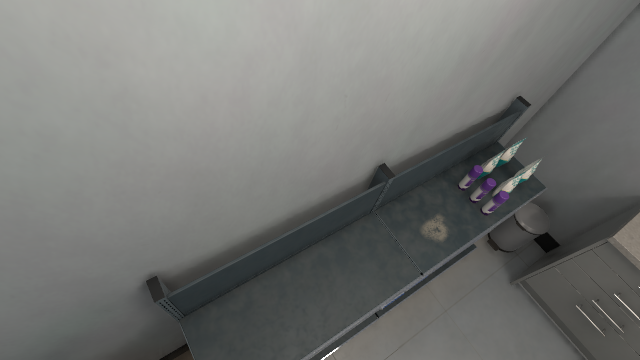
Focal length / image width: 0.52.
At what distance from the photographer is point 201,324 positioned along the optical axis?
122.0cm

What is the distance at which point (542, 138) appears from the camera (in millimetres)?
2314

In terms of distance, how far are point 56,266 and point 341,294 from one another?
932 millimetres

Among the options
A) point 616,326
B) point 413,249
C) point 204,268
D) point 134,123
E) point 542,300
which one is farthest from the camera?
point 542,300

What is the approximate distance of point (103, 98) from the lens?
1.646 feet

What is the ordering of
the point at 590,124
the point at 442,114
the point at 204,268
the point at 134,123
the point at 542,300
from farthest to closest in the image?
the point at 542,300 > the point at 590,124 > the point at 442,114 > the point at 204,268 > the point at 134,123

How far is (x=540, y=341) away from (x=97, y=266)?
8.625 ft

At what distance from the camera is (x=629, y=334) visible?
1861mm

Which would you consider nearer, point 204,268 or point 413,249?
point 204,268

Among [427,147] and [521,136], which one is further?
[521,136]

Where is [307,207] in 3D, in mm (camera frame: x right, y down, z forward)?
(-48, 105, 1298)

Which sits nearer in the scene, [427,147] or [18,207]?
[18,207]

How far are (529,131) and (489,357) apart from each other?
5.045 ft

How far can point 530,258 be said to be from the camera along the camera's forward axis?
2.597 m

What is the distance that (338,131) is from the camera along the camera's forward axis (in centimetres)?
97.3

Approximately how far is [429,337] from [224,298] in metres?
1.516

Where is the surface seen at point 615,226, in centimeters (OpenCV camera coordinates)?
(162.4, 25.6, 186.3)

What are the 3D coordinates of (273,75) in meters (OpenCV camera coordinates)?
(-0.090, -0.203, 0.659)

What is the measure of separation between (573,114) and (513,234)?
87.5cm

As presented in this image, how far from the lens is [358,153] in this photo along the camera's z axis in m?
1.172

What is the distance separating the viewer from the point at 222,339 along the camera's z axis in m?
1.203

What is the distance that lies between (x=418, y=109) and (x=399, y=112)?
0.106 meters

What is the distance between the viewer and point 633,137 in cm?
188.1
